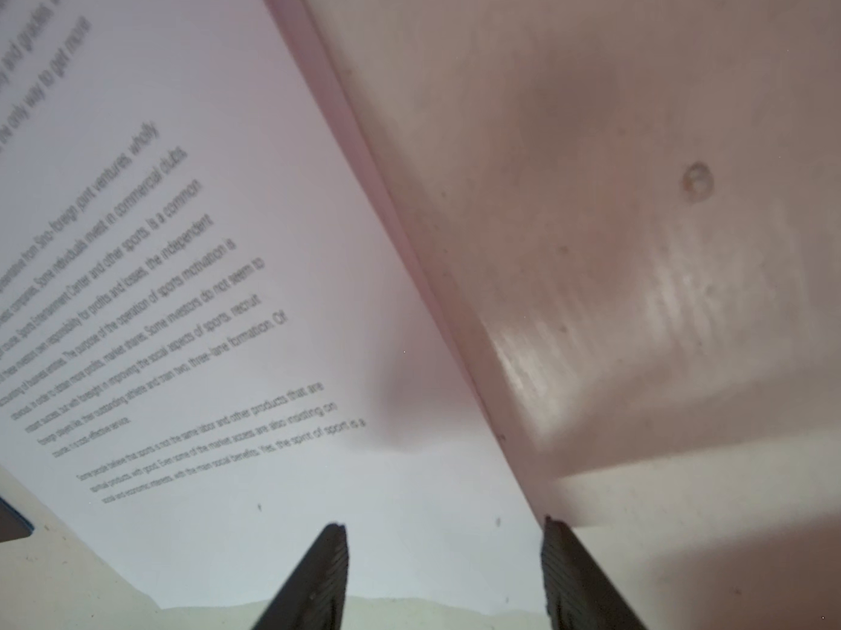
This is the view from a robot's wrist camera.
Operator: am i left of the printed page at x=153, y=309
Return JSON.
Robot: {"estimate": false}
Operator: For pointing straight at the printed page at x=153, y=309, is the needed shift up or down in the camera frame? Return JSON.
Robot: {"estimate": "up"}
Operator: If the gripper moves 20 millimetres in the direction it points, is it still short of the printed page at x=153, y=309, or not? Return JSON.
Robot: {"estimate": true}
